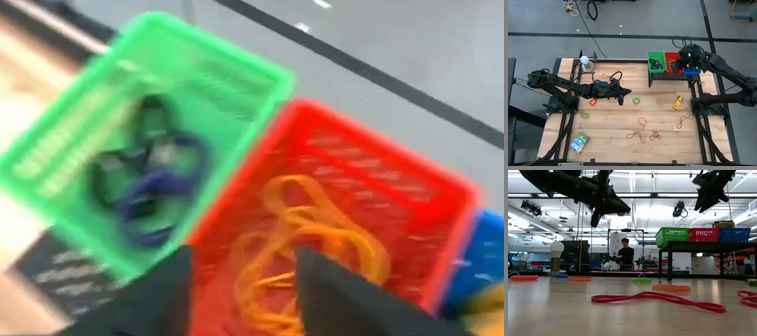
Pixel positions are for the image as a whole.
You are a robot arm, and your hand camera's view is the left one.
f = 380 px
Measured at the fingertips, my distance to the red basket near (432,204) is 15.9 cm.
